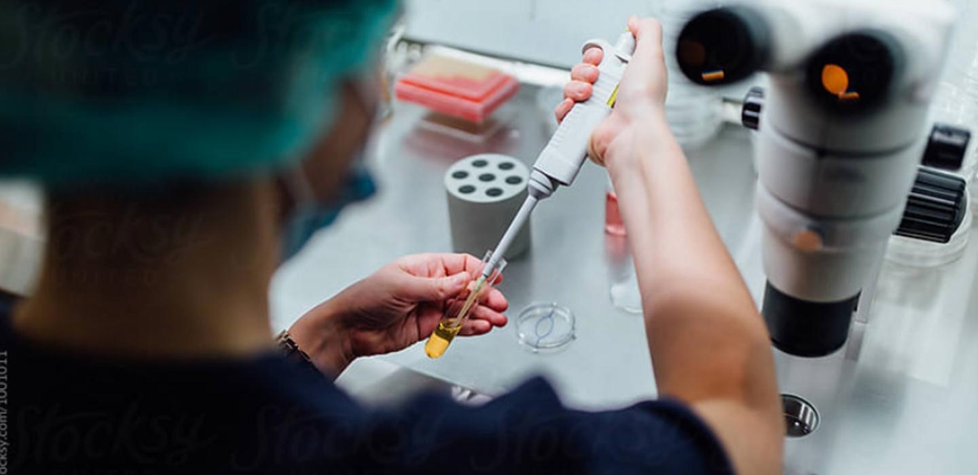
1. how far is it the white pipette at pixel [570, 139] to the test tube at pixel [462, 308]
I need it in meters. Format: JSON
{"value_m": 0.173}
